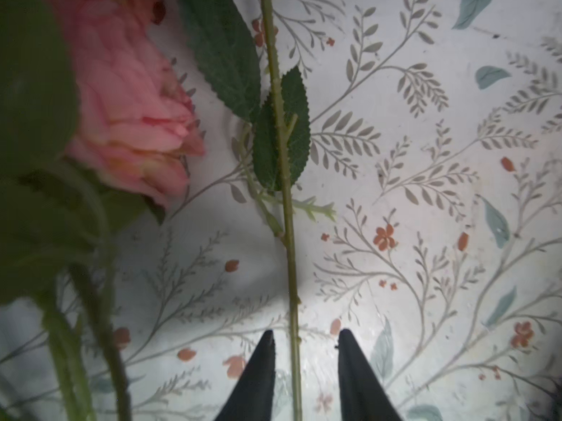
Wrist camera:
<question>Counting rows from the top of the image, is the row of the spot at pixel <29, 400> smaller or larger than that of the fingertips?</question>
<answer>The row number is larger for the spot at pixel <29, 400>.</answer>
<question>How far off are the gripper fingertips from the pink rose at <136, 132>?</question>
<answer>That's about 90 mm.</answer>
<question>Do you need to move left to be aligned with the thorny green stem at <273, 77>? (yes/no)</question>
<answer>Yes.</answer>
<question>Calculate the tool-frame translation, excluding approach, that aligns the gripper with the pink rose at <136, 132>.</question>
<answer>It's 50 mm to the left and 73 mm up.</answer>
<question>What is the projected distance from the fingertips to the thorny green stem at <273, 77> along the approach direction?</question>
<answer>I'd say 63 mm.</answer>
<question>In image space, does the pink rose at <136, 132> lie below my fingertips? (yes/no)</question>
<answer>No.</answer>
